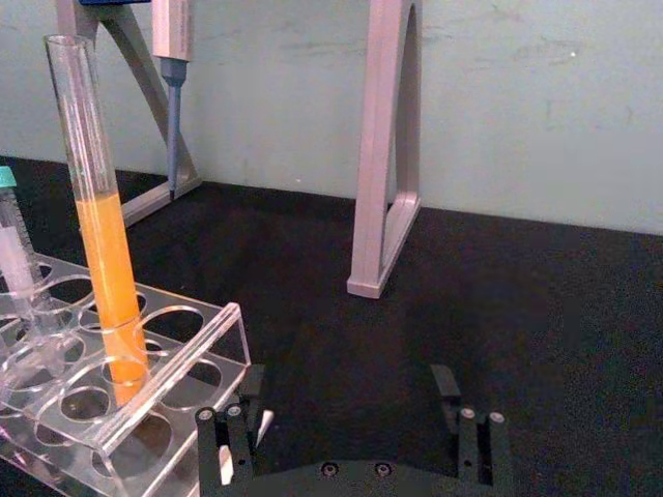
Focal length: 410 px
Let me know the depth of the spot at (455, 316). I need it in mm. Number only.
286

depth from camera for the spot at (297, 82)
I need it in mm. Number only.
431

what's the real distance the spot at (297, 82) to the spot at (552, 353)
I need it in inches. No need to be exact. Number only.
14

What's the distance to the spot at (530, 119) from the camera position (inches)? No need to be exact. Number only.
15

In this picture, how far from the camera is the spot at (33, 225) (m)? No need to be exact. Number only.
0.43

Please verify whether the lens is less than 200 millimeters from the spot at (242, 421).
yes

